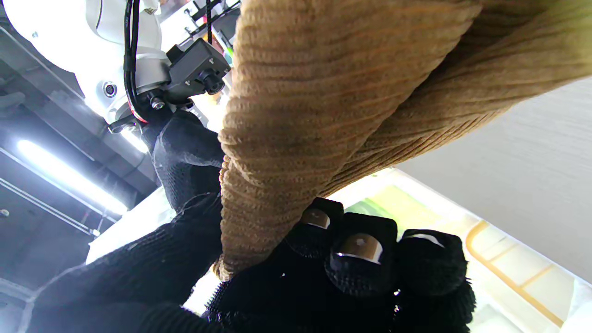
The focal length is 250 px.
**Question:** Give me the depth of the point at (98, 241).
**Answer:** 1.101m from the camera.

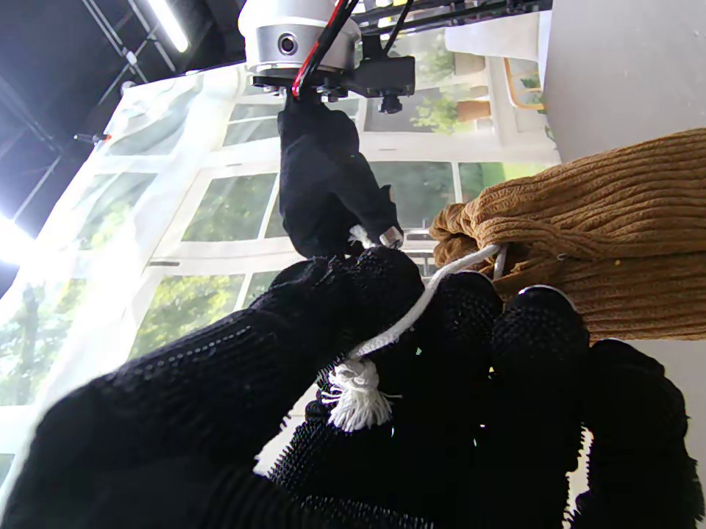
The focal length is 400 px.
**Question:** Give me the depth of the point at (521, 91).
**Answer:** 0.913m from the camera.

